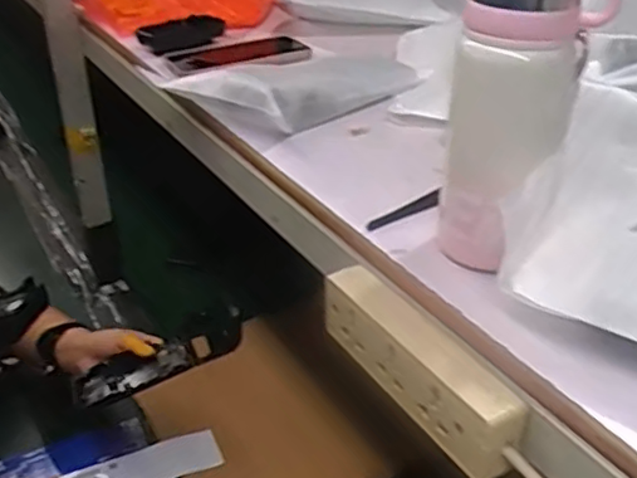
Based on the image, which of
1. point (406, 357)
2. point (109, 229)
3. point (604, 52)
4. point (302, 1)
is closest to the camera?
point (406, 357)

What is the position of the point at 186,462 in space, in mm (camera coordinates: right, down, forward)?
(-174, 293, 963)

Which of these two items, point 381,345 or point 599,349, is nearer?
point 599,349

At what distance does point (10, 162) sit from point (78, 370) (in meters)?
1.355

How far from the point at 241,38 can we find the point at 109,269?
615mm

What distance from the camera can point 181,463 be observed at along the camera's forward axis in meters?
0.961

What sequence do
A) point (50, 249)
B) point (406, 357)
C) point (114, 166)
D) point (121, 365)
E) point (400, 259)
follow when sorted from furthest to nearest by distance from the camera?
point (50, 249)
point (114, 166)
point (121, 365)
point (400, 259)
point (406, 357)

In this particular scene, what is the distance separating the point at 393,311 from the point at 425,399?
75 millimetres

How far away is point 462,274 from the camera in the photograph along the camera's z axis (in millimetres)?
488

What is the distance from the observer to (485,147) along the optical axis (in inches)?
18.05

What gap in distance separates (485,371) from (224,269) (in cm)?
104.9

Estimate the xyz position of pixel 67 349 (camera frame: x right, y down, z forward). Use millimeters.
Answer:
(-333, 146, 972)

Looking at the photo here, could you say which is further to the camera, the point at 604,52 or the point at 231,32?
the point at 231,32

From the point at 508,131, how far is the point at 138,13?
81.8 centimetres

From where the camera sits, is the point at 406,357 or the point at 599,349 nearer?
the point at 599,349

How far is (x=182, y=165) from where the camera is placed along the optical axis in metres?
1.220

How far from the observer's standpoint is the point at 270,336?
1.120 m

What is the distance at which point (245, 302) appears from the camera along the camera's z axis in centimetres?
147.1

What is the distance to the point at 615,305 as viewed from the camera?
41.1 centimetres

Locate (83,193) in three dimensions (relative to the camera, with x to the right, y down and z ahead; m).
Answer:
(-0.395, -0.077, 1.232)

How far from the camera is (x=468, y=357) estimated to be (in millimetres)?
448

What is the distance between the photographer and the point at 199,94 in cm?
70.8

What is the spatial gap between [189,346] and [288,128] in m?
0.370
